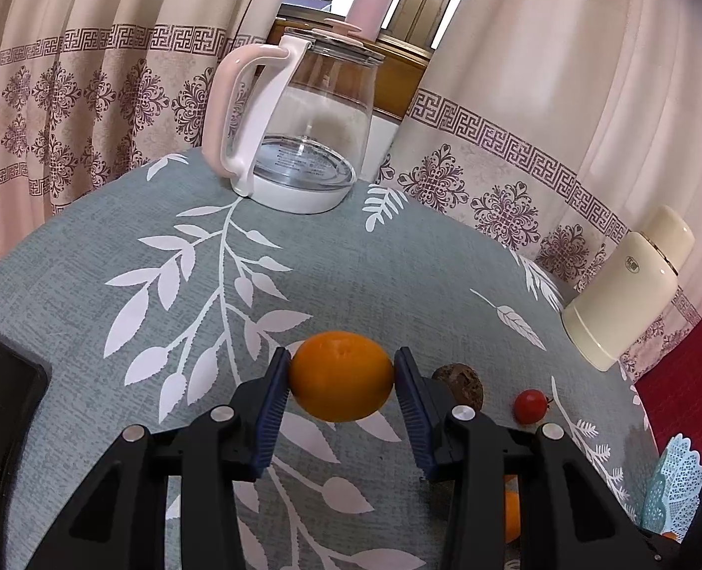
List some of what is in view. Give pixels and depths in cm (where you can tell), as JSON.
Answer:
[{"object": "light blue lace basket", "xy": [671, 490]}, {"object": "grey leaf-print tablecloth", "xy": [393, 277], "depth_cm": 28.5}, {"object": "glass kettle", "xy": [303, 127]}, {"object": "cream flask", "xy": [628, 290]}]

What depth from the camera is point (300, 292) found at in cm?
22.4

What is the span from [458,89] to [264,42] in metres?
0.326

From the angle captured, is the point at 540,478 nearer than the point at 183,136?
Yes

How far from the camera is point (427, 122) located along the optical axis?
1.288 feet

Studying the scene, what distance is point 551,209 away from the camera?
0.454m

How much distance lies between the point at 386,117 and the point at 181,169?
34.0 cm

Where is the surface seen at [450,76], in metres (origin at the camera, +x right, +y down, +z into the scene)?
(0.146, -0.298, 0.349)

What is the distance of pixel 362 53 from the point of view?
22.5cm

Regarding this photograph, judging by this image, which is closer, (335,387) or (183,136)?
(335,387)

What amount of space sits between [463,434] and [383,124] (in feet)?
1.656

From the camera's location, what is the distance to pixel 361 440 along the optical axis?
156 millimetres

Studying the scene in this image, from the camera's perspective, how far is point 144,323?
0.150 metres

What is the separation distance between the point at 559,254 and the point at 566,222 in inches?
2.69

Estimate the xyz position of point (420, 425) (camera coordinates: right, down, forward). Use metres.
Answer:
(0.020, 0.040, 0.079)

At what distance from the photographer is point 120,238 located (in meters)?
0.181

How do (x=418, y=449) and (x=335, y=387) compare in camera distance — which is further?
(x=335, y=387)

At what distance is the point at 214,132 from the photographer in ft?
0.724
